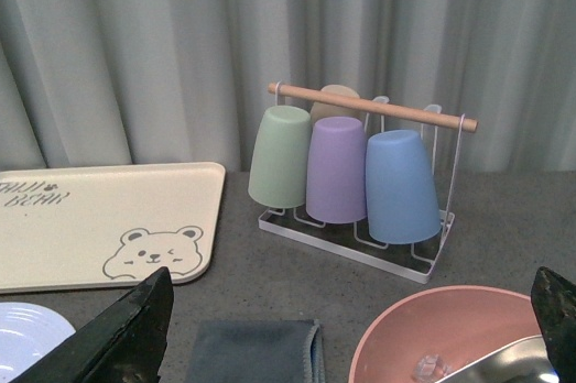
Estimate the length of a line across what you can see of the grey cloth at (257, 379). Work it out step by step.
Physical size ~ 12.5 cm
Edges: (185, 379), (325, 379)
Size in pixels = 325 - 185 = 140 px
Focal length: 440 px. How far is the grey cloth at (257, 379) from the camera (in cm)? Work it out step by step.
Distance = focal length * physical size / size in pixels = 440 * 12.5 / 140 = 39.3 cm
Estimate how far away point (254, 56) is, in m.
0.661
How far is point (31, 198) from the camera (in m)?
0.661
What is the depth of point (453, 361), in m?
0.363
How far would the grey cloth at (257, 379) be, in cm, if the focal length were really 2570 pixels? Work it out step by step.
Distance = focal length * physical size / size in pixels = 2570 * 12.5 / 140 = 229.5 cm
